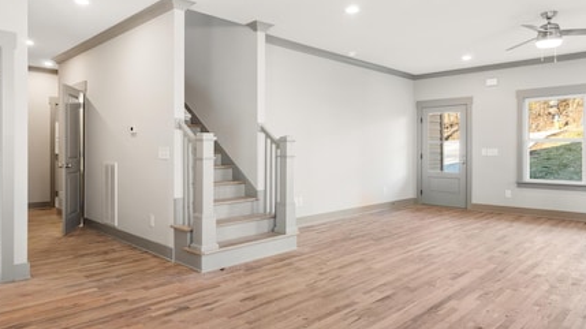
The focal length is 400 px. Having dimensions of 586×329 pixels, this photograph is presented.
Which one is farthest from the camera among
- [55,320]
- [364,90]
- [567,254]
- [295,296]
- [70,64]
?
[364,90]

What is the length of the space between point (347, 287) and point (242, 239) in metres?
1.38

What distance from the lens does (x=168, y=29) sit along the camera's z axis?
13.4ft

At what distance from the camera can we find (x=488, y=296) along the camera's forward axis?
3242 millimetres

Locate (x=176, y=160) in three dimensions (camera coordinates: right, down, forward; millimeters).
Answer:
(-1185, -42, 4034)

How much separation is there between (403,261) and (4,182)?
378 centimetres

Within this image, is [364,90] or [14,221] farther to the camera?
[364,90]

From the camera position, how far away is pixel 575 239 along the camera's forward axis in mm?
5363

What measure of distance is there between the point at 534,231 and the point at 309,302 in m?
4.34

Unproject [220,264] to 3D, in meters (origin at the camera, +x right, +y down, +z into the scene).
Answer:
(-0.71, 0.96, 3.87)

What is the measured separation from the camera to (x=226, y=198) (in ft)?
15.8

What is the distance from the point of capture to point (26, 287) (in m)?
3.22

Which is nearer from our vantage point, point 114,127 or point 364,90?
point 114,127

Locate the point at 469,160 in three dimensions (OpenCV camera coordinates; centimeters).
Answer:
(338, -8, 793)

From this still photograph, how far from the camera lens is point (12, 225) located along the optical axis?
332cm

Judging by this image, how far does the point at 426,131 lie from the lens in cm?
844

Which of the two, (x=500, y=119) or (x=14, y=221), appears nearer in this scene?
(x=14, y=221)

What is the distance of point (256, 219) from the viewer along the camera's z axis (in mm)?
4562

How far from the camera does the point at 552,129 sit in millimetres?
7143

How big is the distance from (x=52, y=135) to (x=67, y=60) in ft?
6.27

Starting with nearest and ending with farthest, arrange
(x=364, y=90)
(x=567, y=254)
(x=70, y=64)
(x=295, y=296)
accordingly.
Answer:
1. (x=295, y=296)
2. (x=567, y=254)
3. (x=70, y=64)
4. (x=364, y=90)

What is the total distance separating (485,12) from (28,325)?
5.27m

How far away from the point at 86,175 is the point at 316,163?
337 centimetres
